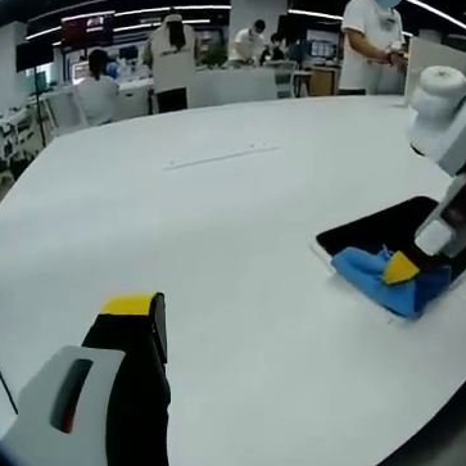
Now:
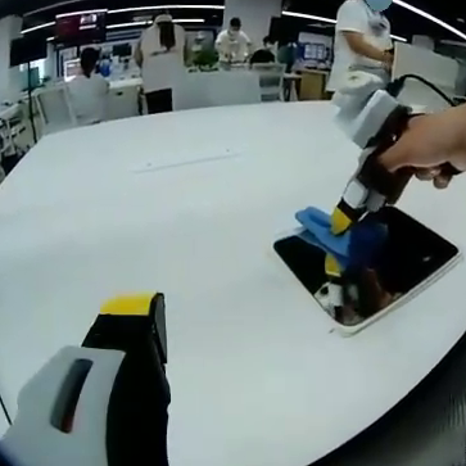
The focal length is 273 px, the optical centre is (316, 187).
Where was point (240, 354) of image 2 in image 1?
[293, 360]
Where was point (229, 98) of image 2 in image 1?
[243, 96]
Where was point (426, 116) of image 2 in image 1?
moved
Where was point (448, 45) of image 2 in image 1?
[456, 39]
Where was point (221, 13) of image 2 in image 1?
[227, 13]
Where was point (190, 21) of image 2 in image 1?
[196, 21]
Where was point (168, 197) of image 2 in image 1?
[194, 195]
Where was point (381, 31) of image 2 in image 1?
[392, 27]
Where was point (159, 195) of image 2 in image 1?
[184, 194]
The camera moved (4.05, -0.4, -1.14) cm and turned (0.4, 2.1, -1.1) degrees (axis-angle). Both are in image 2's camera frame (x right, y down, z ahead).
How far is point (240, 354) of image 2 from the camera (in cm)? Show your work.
In image 1: (293, 360)
Lens distortion: too large to triangulate
Depth: about 21.4 cm
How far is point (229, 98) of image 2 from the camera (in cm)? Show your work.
In image 1: (243, 96)
Lens distortion: too large to triangulate
Depth: about 129.2 cm
